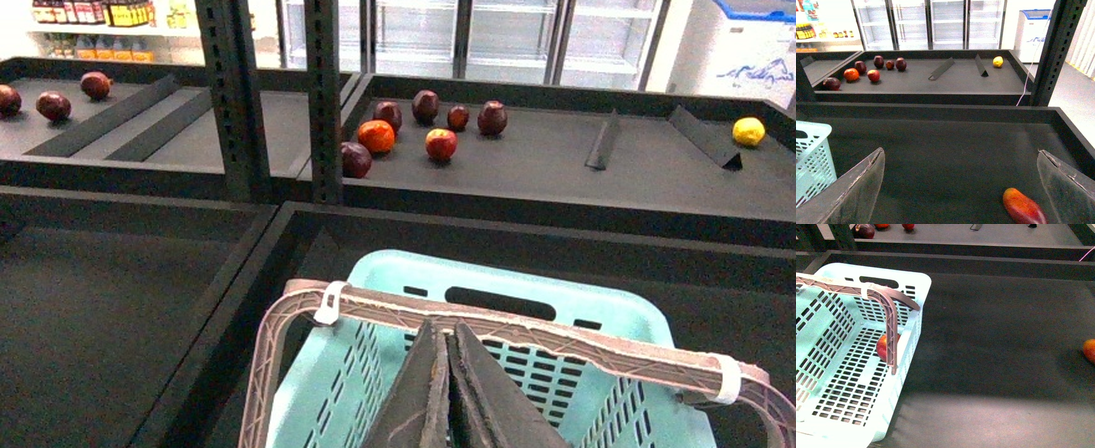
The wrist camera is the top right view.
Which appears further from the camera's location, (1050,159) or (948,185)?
(948,185)

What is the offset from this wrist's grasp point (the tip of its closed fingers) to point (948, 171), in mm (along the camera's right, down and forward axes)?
(3, 158, 486)

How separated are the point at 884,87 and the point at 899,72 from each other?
0.800 feet

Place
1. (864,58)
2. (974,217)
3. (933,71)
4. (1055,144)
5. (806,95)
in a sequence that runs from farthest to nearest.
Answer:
(864,58) → (933,71) → (806,95) → (1055,144) → (974,217)

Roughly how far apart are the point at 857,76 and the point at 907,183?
0.89 metres

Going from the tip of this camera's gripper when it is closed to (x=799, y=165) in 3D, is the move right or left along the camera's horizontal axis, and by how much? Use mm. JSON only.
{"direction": "left", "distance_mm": 329}

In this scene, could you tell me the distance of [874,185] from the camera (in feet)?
0.28

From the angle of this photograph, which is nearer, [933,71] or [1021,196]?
[1021,196]

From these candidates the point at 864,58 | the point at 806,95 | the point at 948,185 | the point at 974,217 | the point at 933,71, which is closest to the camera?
the point at 974,217

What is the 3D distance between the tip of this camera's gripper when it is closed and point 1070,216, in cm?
5.4

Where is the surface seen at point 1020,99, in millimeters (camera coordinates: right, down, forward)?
(335, -66, 832)

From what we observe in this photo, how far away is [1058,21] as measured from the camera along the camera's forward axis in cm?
62.3

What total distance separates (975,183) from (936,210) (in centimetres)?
13.6

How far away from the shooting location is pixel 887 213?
479mm

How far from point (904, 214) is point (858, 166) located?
0.47 metres

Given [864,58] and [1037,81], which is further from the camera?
[864,58]

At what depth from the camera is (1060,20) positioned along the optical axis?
617 mm

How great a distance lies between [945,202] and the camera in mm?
499

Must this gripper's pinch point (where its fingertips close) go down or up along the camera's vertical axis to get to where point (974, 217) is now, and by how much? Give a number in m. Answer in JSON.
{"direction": "down", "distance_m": 0.235}

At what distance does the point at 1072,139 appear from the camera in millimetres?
636

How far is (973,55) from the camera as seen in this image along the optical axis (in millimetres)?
1495

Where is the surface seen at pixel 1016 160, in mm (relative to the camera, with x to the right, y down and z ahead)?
(237, 154, 618)

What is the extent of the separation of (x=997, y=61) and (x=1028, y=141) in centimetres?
77.8

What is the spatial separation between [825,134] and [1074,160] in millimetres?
744

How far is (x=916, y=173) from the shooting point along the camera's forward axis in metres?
0.58

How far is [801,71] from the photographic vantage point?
32.41 inches

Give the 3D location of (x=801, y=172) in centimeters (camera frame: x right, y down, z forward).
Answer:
(-32.5, 13.2, 41.7)
